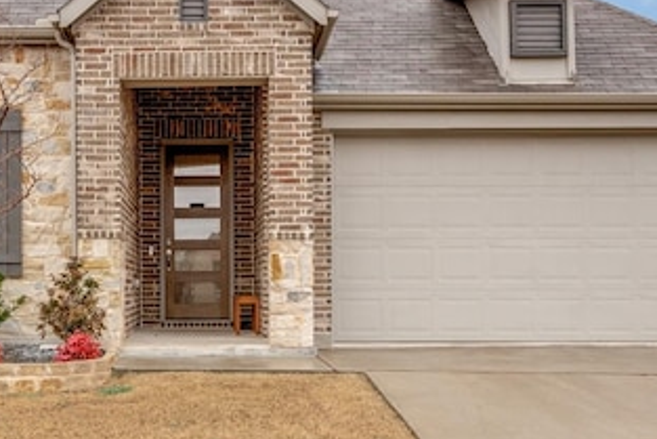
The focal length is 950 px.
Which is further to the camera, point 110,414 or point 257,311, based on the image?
point 257,311

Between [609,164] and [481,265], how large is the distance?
191 centimetres

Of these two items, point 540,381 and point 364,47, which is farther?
point 364,47

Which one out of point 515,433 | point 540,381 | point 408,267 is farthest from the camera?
point 408,267

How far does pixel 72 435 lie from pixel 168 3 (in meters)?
4.75

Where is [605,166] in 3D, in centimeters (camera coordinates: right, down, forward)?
(320, -61, 1128)

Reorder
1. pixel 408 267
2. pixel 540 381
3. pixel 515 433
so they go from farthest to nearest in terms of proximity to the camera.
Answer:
pixel 408 267 > pixel 540 381 > pixel 515 433

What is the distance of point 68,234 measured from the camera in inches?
397

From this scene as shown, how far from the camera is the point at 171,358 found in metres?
9.62

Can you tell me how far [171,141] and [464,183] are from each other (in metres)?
3.54

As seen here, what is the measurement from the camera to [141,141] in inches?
450

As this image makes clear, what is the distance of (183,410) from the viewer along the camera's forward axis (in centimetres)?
737

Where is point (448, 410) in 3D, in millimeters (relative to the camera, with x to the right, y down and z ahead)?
(905, 1453, 7376)

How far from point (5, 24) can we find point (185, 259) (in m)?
3.58

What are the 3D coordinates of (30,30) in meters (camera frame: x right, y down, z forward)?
(-3.14, -1.99, 9.86)

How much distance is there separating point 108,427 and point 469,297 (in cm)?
528

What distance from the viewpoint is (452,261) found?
1102 cm

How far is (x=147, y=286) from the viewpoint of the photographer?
38.2 feet

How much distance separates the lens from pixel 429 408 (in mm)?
7411

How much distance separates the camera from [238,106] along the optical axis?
11.5 metres

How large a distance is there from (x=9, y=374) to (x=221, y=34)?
3.93 m

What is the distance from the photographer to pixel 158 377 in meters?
8.64
